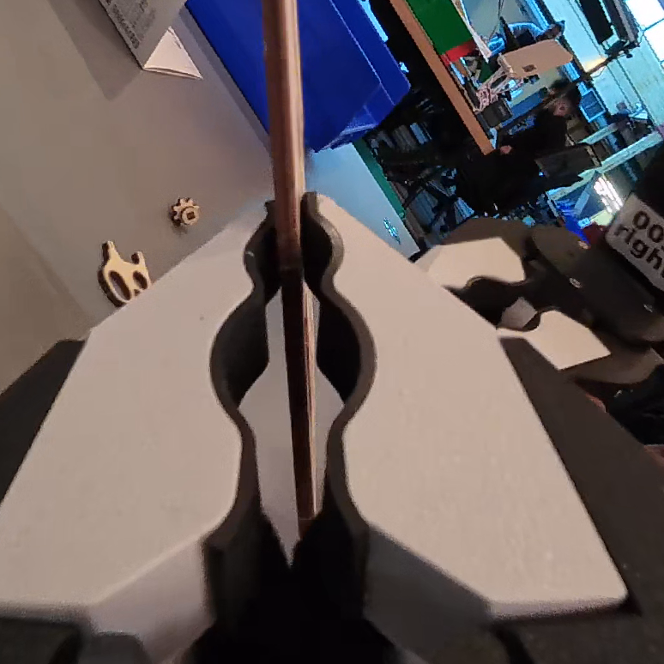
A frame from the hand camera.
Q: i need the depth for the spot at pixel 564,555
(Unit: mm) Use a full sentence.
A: From the viewpoint of this photo, the spot at pixel 564,555 is 71 millimeters away.
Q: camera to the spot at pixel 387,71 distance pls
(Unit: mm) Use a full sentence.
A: In this image, the depth of the spot at pixel 387,71 is roughly 712 millimeters.
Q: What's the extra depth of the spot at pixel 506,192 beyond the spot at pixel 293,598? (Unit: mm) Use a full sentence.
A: The spot at pixel 506,192 is farther from the camera than the spot at pixel 293,598 by 3535 millimeters.
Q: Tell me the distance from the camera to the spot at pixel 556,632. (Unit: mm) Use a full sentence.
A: The camera sees the spot at pixel 556,632 at a depth of 65 millimeters.
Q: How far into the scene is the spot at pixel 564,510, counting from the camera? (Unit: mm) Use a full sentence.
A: The camera is separated from the spot at pixel 564,510 by 76 millimeters.
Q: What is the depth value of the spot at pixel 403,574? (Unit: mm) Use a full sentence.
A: The distance between the camera and the spot at pixel 403,574 comes out to 71 millimeters.
